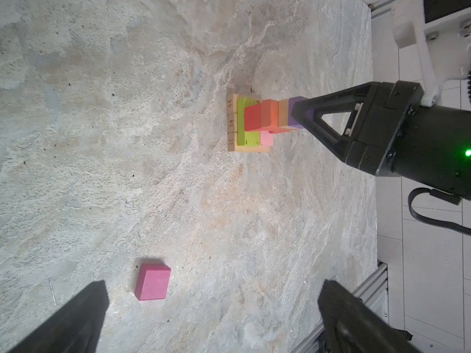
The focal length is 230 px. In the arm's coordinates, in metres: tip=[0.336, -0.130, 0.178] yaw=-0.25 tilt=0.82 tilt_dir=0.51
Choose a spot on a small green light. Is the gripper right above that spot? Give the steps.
Small green light: pixel (468, 152)
Going straight down, the gripper lands at: (106, 226)
Error right in the image: about 0.193 m
Error up in the image: about 0.061 m
Image right, in the arm's axes = (cos(yaw), sin(yaw)) = (cos(-0.25), sin(-0.25)) = (0.969, -0.247)
Image up, in the arm's axes = (-sin(yaw), cos(yaw)) = (0.247, 0.969)
Move = error right * image right + error up * image up = 0.193 * (0.969, -0.247) + 0.061 * (0.247, 0.969) = (0.202, 0.011) m
New position = tip + move = (0.336, -0.130) + (0.202, 0.011) = (0.538, -0.119) m
Length of the move = sqrt(0.202^2 + 0.011^2) = 0.202 m
Lined up (within 0.02 m)? 0.202 >= 0.02, so no
